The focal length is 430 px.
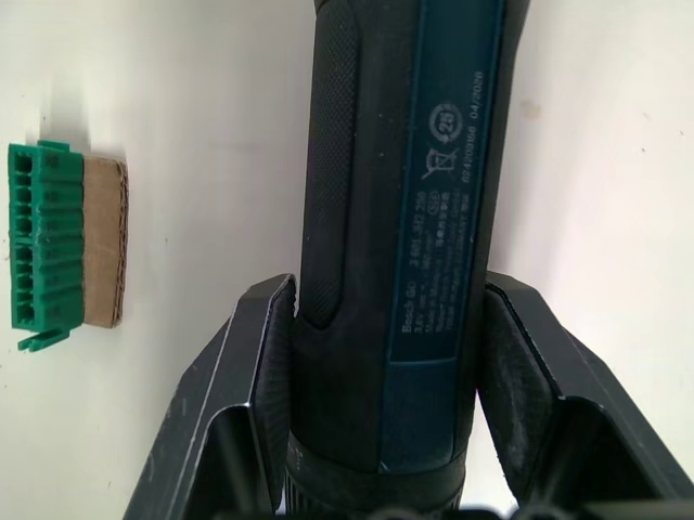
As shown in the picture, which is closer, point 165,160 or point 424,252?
point 424,252

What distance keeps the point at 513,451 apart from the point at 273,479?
0.040m

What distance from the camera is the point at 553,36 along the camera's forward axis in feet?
0.288

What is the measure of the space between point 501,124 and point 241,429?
0.062 metres

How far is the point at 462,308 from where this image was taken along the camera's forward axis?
72 mm

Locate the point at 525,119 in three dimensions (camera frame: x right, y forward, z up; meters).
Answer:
(0.039, 0.092, 0.030)

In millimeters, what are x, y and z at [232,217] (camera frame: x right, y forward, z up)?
(-28, 102, 10)

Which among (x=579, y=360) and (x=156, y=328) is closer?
(x=579, y=360)

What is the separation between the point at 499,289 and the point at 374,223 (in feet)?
0.093

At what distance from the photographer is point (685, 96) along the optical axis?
8.7cm

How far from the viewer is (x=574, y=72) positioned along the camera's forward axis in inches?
3.50

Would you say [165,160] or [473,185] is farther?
[165,160]

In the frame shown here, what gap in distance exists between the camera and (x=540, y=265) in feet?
0.316

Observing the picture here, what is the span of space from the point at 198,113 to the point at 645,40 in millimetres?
98

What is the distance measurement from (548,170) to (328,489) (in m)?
0.080

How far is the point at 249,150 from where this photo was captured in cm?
9.8

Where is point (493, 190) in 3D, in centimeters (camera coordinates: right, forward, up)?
(2.5, 7.1, 1.1)

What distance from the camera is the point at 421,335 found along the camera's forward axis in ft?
0.232

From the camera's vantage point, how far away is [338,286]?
2.87 inches

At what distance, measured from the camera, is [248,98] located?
0.314ft

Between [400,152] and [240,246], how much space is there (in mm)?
52
